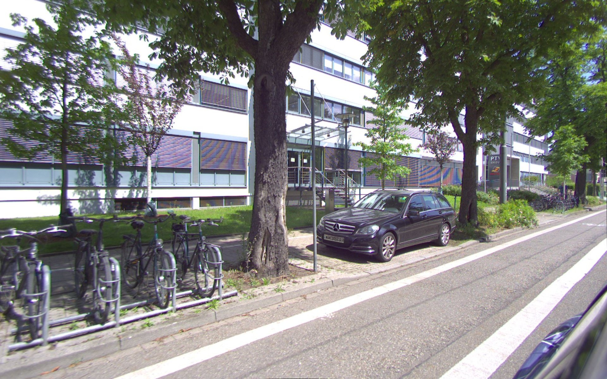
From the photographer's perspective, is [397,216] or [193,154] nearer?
[397,216]

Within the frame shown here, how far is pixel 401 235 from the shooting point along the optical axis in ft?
23.0

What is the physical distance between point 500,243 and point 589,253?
5.91 ft

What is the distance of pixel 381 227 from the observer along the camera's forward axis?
650 cm

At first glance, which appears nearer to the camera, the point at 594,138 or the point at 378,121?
the point at 378,121

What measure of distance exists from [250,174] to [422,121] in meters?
11.1

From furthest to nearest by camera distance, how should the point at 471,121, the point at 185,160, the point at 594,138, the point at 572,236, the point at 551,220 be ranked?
the point at 594,138, the point at 185,160, the point at 551,220, the point at 471,121, the point at 572,236

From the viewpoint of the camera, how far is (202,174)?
17261mm

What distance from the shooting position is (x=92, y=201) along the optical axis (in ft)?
45.7

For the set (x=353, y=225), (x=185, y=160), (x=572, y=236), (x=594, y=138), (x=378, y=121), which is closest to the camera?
(x=353, y=225)

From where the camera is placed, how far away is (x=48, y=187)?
12882 millimetres

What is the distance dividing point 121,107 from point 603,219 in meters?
20.9

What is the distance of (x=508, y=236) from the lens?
949cm

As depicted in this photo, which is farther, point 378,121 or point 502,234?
point 378,121

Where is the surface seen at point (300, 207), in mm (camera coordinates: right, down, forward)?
(39, 1114, 16788)

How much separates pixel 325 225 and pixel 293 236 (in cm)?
202

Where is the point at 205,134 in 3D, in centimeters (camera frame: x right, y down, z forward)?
(-514, -271, 1714)

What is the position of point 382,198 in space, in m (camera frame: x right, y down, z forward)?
(2.34, 0.35, 8.89)

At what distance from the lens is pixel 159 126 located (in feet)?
43.0

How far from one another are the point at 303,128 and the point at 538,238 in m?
13.5

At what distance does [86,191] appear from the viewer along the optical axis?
1375 centimetres

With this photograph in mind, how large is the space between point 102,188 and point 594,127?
3147 centimetres

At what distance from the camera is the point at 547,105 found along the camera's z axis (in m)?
25.4
